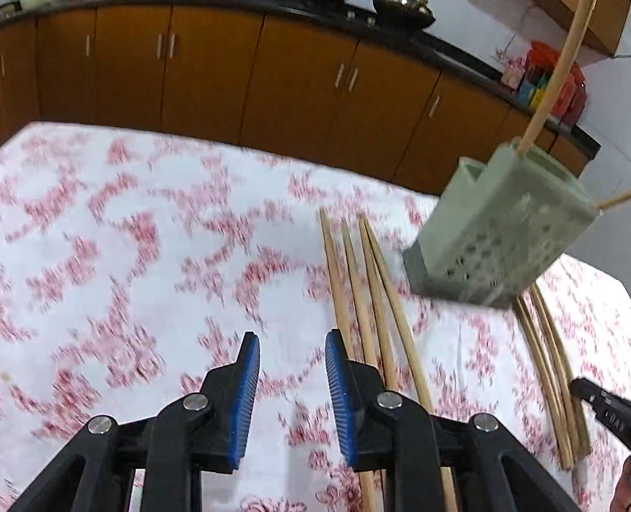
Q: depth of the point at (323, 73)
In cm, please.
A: 116.0 centimeters
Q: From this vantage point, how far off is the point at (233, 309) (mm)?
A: 200 millimeters
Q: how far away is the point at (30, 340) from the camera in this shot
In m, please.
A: 0.131 meters
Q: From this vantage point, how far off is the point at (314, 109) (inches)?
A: 50.2 inches
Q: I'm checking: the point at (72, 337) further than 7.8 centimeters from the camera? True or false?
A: True
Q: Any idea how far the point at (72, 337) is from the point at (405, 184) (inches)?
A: 62.6 inches
